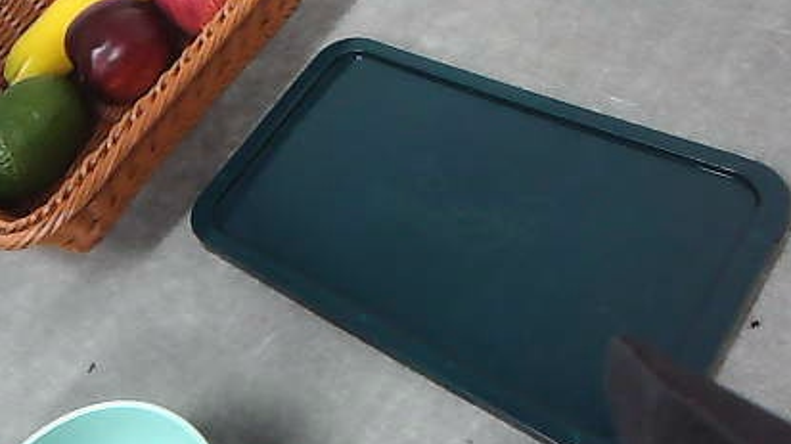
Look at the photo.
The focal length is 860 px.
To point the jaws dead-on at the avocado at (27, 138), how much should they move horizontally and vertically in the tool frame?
left 149 millimetres, down 96 millimetres

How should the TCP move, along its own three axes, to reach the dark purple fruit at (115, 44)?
left 103 millimetres, down 51 millimetres, forward 398 millimetres

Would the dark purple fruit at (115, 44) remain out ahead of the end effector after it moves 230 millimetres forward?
yes

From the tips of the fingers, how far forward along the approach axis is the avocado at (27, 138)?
359 millimetres

